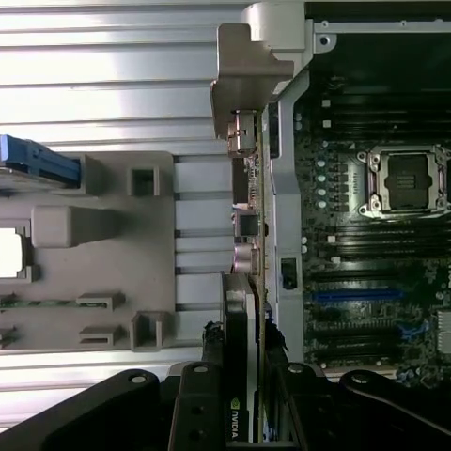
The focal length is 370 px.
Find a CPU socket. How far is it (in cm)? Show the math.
Position in the image: (406, 183)
Opposite edges: (366, 183), (446, 180)
Size in pixels = √((446 - 366)² + (183 - 180)²) = 80 px
Real size ≈ 8.5 cm
Distance from the camera = focal length × real size / size in pixels = 370 × 8.5 / 80 = 39.3 cm
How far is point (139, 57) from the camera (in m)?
0.390
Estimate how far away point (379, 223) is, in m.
0.382
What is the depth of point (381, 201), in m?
0.380
